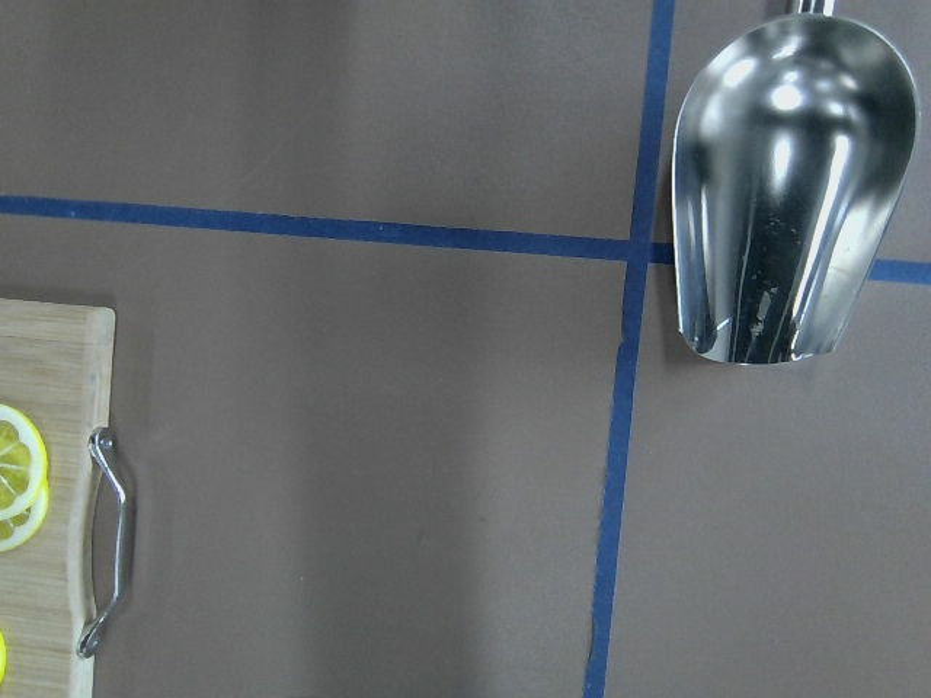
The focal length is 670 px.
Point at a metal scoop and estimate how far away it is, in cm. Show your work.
Pixel: (796, 127)
Edge pixels: (676, 153), (889, 216)
Span in pixels = √((889 - 676)² + (216 - 153)²) = 222 px
Actual span ≈ 9.3 cm
Distance = focal length · actual span / span in pixels = 670 · 9.3 / 222 = 28.1 cm
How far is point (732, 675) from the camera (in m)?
0.33
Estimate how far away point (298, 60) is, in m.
0.33
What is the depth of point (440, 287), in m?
0.33
